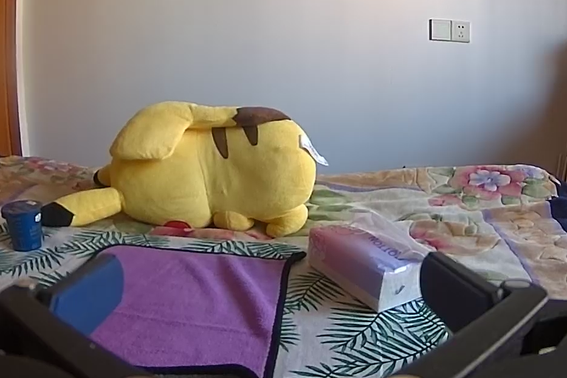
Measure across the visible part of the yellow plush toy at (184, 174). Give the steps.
True size ≈ 20.3 cm
Edges: (182, 221), (188, 103)
Size in the image = √((188 - 182)² + (221 - 103)²) = 118 px
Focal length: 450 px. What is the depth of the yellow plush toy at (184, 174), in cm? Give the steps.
Depth = focal length × true size / size in the image = 450 × 20.3 / 118 = 77.4 cm
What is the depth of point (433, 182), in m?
0.943
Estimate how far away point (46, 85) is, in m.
1.805
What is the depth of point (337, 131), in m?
1.699
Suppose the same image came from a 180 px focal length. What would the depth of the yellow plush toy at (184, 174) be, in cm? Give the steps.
Depth = focal length × true size / size in the image = 180 × 20.3 / 118 = 31.0 cm
